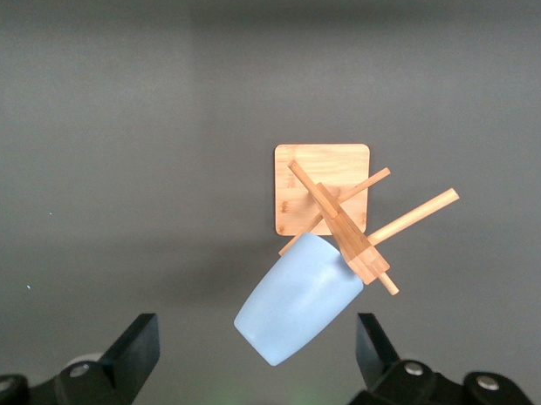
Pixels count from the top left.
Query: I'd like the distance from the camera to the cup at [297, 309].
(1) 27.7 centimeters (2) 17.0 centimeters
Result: (1) 27.7 centimeters
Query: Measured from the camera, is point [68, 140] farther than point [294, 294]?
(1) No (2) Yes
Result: (2) Yes
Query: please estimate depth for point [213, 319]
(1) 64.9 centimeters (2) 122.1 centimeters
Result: (1) 64.9 centimeters
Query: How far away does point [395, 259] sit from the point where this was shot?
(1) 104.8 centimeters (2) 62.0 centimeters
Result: (2) 62.0 centimeters
